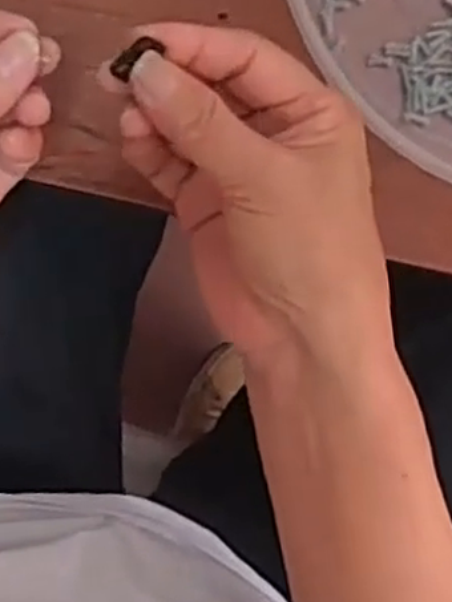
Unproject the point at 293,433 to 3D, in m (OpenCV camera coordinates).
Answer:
(0.023, 0.046, 0.330)

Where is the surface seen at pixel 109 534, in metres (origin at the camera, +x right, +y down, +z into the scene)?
(-0.050, 0.100, 0.396)

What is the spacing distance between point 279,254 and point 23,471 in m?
0.226

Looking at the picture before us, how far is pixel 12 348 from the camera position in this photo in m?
0.457

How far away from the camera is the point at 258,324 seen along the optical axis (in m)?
0.318

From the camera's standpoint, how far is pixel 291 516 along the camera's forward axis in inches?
13.80

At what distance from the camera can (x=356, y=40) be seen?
42.5cm

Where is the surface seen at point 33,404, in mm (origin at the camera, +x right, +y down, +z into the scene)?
(-98, 53, 463)

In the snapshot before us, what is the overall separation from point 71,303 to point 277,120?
188 mm

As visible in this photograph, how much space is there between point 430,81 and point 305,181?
0.533 ft

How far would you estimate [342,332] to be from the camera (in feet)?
0.990

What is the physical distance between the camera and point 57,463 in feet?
1.539

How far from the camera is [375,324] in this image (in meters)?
0.312

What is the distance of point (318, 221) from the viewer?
0.298 meters

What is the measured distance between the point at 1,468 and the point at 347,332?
231 millimetres

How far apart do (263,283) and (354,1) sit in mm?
182

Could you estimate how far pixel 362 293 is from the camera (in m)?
0.307

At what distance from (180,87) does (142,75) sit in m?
0.013

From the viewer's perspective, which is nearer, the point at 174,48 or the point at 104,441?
the point at 174,48
